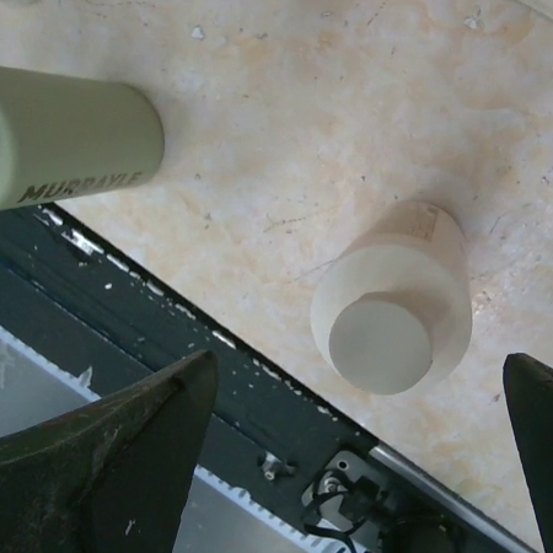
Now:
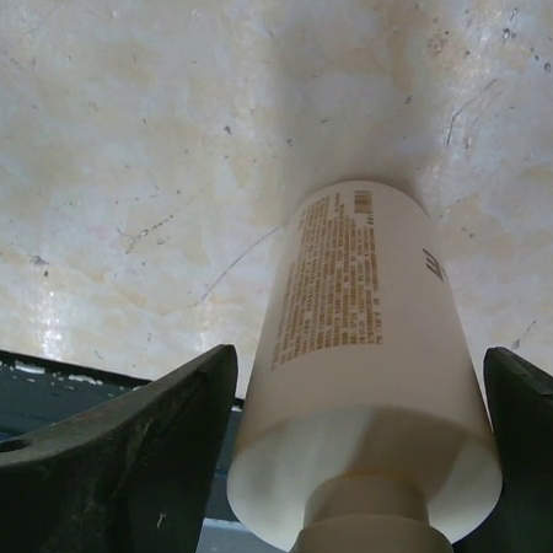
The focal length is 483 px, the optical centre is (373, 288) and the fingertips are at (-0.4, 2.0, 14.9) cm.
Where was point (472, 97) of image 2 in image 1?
[513, 209]
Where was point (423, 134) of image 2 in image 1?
[477, 221]
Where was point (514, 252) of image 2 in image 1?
[513, 322]
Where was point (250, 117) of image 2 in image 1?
[379, 175]
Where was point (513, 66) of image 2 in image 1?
[543, 199]
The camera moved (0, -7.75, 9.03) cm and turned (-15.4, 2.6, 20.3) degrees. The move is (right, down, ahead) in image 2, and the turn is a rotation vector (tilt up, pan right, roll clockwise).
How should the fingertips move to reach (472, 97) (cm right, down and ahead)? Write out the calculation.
Match in image 1: (513, 209)
Lens distortion: small
Corrected for the turn = (513, 209) rotated by (15.4, -2.6, -20.3) degrees = (439, 25)
Shift in y = 25 − 97 = -72 px
Pixels from centre = 25 − 288 = -263 px
Depth = (focal length × move down − pixels from centre × move ahead) / shift = (483 × (-7.75) − (-263) × 9.03) / (-72) = (-3743.25 − (-2374.89)) / (-72) = -1368.36 / (-72) = 19.0 cm
Right of the camera = (x − centre x) × depth / focal length = (472 − 373) × 19.0 / 483 = 3.9 cm
Down from the camera = (y − centre y) × depth / focal length = (97 − 288) × 19.0 / 483 = -7.5 cm
Offset = (right, down, depth) − fingertips = (3.9, -7.5, 19.0) − (-0.4, 2.0, 14.9) = (4.3, -9.5, 4.1) cm
If I closed now, would that point be between the fingertips? no
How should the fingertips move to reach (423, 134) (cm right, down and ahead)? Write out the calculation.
Match in image 1: (477, 221)
Lens distortion: small
Corrected for the turn = (477, 221) rotated by (15.4, -2.6, -20.3) degrees = (407, 52)
Shift in y = 52 − 134 = -82 px
Pixels from centre = 52 − 288 = -236 px
Depth = (focal length × move down − pixels from centre × move ahead) / shift = (483 × (-7.75) − (-236) × 9.03) / (-82) = (-3743.25 − (-2131.08)) / (-82) = -1612.17 / (-82) = 19.7 cm
Right of the camera = (x − centre x) × depth / focal length = (423 − 373) × 19.7 / 483 = 2.0 cm
Down from the camera = (y − centre y) × depth / focal length = (134 − 288) × 19.7 / 483 = -6.3 cm
Offset = (right, down, depth) − fingertips = (2.0, -6.3, 19.7) − (-0.4, 2.0, 14.9) = (2.4, -8.3, 4.8) cm
If I closed now, would that point be between the fingertips? no
